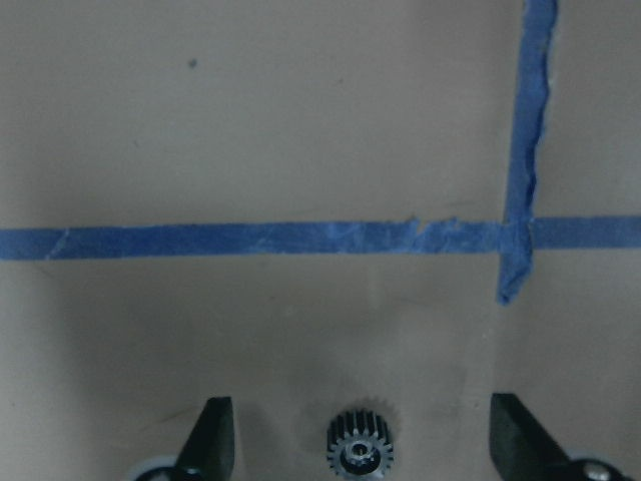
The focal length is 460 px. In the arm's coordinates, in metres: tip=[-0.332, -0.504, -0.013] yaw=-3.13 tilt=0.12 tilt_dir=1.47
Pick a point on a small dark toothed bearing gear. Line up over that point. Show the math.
Small dark toothed bearing gear: at (359, 440)
Spot straight below the gripper: (359, 408)
Gap right in the picture ≈ 0.000 m
Gap up in the picture ≈ -0.006 m
Picture right, in the arm's axes = (cos(yaw), sin(yaw)) = (cos(-3.13), sin(-3.13)) = (-1.000, -0.012)
Picture up, in the arm's axes = (-sin(yaw), cos(yaw)) = (0.012, -1.000)
Move = gap right × picture right + gap up × picture up = 0.000 × (-1.000, -0.012) + (-0.006) × (0.012, -1.000) = (0.000, 0.006) m
New position = tip + move = (-0.332, -0.504) + (0.000, 0.006) = (-0.332, -0.498) m
Distance to move = √(0.000² + 0.006²) = 0.006 m
Already lined up (within 0.02 m)? 0.006 < 0.02, so yes
